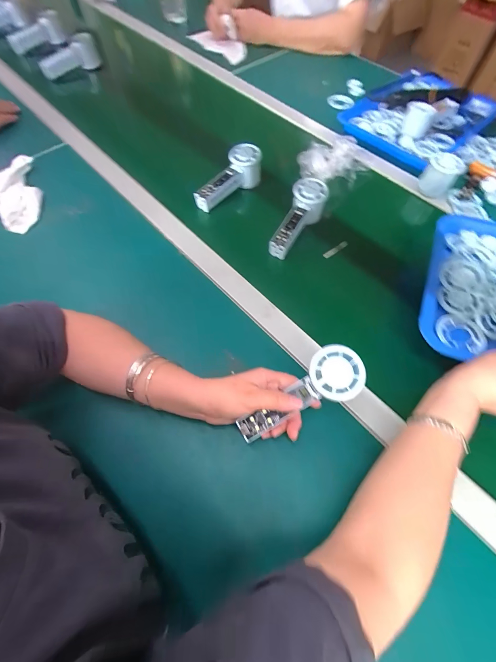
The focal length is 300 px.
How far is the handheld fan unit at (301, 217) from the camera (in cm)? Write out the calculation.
Endpoints: (317, 178), (282, 260)
Physical size ≈ 15.7 cm
Apparent size = √((317 − 282)² + (260 − 178)²) = 89 px
Depth = focal length × physical size ÷ apparent size = 300 × 15.7 ÷ 89 = 52.9 cm
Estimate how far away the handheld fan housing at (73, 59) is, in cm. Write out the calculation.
Endpoints: (39, 67), (97, 48)
Physical size ≈ 16.0 cm
Apparent size = √((97 − 39)² + (67 − 48)²) = 61 px
Depth = focal length × physical size ÷ apparent size = 300 × 16.0 ÷ 61 = 78.7 cm
